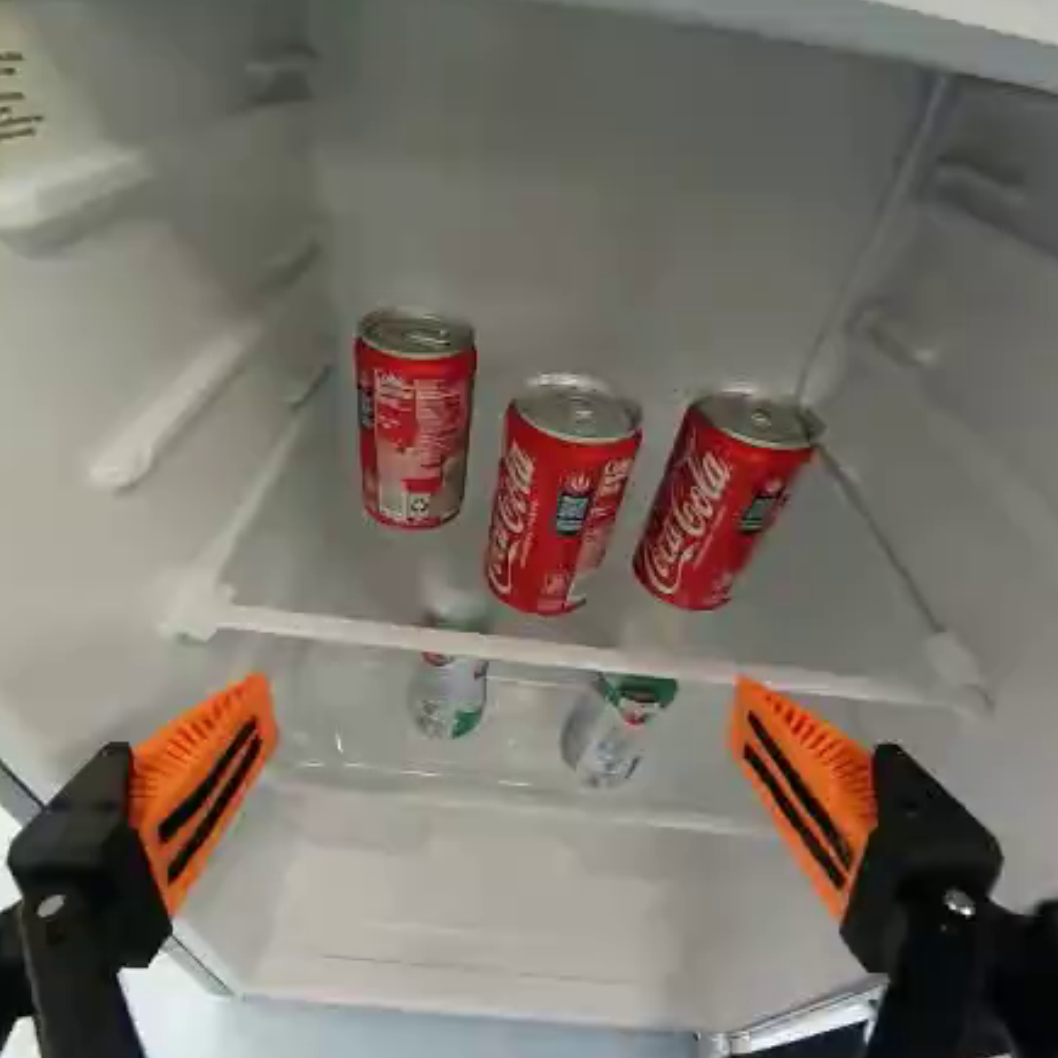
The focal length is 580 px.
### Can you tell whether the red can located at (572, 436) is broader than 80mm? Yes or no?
No.

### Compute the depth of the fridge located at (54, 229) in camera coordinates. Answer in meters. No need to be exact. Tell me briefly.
The fridge located at (54, 229) has a depth from the camera of 0.17m.

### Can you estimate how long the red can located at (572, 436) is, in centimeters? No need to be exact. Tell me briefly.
The true length of the red can located at (572, 436), not its pixel size, is 11cm.

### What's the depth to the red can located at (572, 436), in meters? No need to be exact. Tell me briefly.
In camera coordinates, the red can located at (572, 436) has a depth of 0.23m.

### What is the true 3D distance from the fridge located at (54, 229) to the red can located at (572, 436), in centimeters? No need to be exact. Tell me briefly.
Going straight from the fridge located at (54, 229) to the red can located at (572, 436) covers 18cm.

